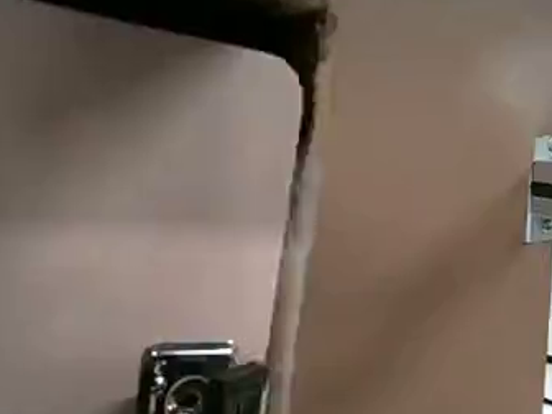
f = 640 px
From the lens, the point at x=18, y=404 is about 112 mm away.
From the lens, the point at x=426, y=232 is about 420 mm away.
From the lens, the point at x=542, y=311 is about 482 mm away.
